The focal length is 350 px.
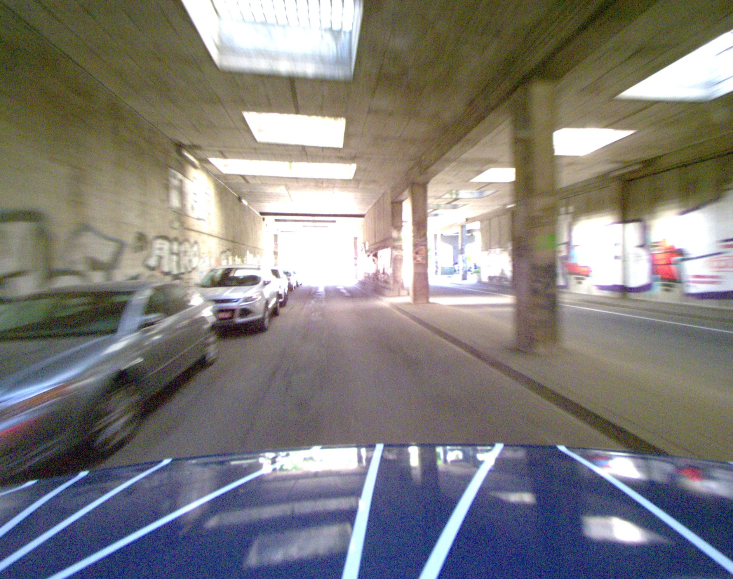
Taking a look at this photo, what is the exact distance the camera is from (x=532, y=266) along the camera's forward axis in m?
5.12

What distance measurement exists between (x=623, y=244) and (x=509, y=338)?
370 inches

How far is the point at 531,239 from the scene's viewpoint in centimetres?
509

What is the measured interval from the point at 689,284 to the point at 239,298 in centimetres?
1339

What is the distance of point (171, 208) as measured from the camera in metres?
9.81

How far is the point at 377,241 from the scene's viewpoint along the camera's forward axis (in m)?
19.9

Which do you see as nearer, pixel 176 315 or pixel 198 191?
pixel 176 315

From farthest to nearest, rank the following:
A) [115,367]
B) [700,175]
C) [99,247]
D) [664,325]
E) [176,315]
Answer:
[700,175] → [664,325] → [99,247] → [176,315] → [115,367]

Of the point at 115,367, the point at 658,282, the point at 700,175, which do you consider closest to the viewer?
the point at 115,367

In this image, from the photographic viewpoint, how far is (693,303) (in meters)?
10.8

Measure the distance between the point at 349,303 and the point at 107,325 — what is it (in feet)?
34.1

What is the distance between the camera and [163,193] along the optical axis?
931 centimetres

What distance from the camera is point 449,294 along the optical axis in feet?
60.8

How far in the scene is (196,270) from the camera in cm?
1174

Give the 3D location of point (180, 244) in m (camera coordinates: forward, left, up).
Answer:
(10.32, 5.32, 1.31)

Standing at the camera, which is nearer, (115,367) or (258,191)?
(115,367)

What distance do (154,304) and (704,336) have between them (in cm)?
1082

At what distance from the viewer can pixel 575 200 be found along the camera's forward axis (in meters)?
15.6

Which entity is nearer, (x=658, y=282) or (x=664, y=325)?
(x=664, y=325)

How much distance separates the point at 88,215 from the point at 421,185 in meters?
8.66

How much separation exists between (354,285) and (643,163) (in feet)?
62.8

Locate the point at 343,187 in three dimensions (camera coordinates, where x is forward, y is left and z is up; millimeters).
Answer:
(14769, 916, 4328)

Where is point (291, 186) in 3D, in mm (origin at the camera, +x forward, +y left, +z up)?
(14534, 3079, 4286)
